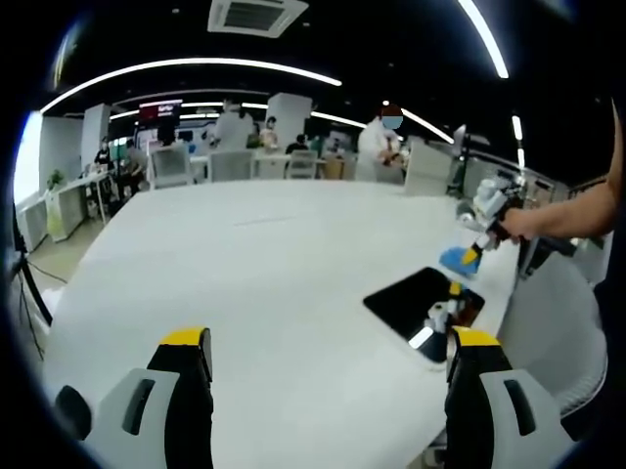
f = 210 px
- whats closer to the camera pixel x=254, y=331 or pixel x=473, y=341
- Pixel x=473, y=341.
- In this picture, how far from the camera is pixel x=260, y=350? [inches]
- Approximately 8.1 inches.
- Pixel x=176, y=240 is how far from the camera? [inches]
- Approximately 15.6 inches.
